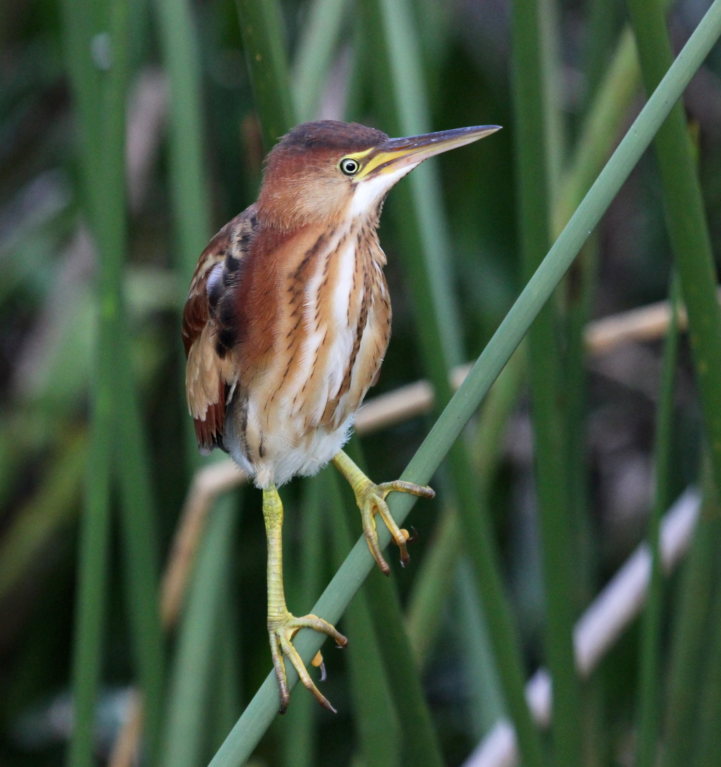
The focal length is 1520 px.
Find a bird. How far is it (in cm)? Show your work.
Location: (302, 331)
Opposite edges: (284, 709), (325, 119)
Span in pixels = sqrt((325 - 284)^2 + (709 - 119)^2) = 591 px
Actual span ≈ 23.5 cm
Distance = focal length * actual span / span in pixels = 1520 * 23.5 / 591 = 60.4 cm
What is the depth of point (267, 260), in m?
0.598
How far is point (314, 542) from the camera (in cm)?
68.8
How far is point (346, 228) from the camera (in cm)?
58.8
